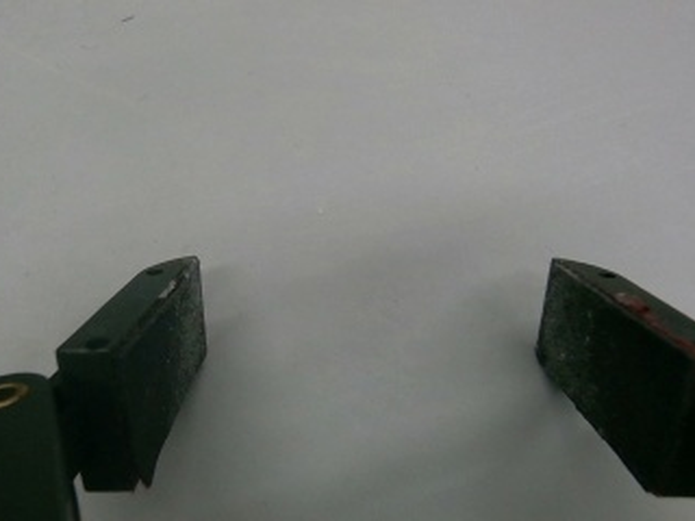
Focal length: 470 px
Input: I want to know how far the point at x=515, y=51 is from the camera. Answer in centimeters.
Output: approx. 16.1 centimeters
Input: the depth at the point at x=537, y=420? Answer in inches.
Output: approx. 4.1 inches
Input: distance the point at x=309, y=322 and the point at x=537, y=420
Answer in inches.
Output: approx. 2.2 inches
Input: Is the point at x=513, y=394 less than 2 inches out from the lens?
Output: no
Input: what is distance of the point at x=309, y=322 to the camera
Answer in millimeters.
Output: approx. 113 millimeters
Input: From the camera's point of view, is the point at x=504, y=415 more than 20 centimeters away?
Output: no
